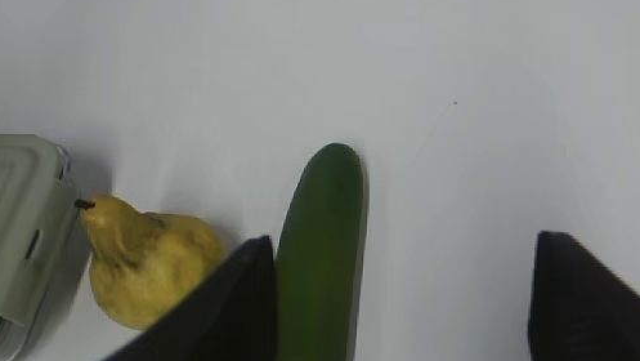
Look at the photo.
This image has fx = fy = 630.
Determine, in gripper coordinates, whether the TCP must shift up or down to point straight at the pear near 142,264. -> Shift down.
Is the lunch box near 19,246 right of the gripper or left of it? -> Left, judging by the image.
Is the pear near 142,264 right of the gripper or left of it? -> Left, judging by the image.
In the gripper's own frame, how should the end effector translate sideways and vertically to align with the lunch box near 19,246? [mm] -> Go 206 mm left and 122 mm down.
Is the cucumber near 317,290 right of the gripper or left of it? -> Left, judging by the image.
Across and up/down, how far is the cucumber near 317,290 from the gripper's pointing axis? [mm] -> Go 43 mm left and 139 mm down.
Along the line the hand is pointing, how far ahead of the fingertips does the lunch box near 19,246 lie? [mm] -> The lunch box near 19,246 is 200 mm ahead.
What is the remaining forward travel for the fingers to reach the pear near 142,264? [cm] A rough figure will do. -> About 18 cm, forward only.
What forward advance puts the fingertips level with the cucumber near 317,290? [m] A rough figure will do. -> 0.18 m more.
